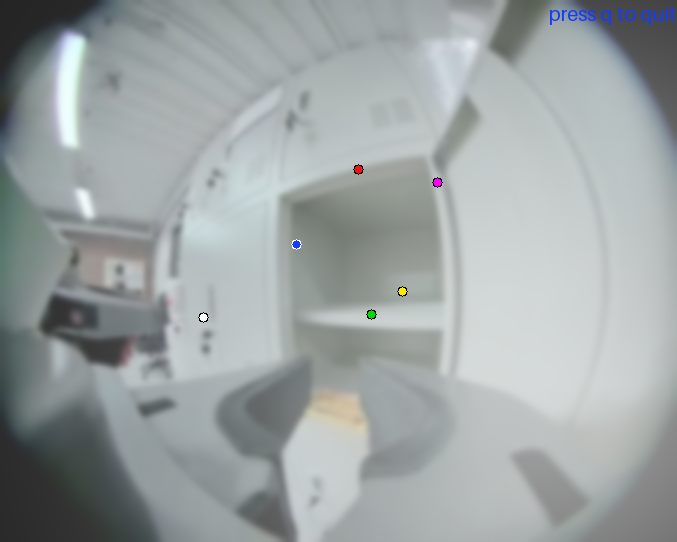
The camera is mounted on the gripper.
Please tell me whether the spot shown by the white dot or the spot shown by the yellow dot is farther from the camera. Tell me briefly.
The spot shown by the yellow dot.
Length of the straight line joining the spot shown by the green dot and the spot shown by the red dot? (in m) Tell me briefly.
I'd say 0.216 meters.
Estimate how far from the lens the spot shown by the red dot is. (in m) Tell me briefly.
Somewhere near 0.199 meters.
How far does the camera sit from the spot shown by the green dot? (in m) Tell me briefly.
That's 0.245 meters.
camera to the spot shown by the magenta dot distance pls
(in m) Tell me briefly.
The depth is 0.156 meters.
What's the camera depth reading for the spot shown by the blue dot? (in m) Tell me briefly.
About 0.339 meters from the camera.
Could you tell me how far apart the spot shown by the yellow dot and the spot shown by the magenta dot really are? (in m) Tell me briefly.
About 0.431 meters apart.
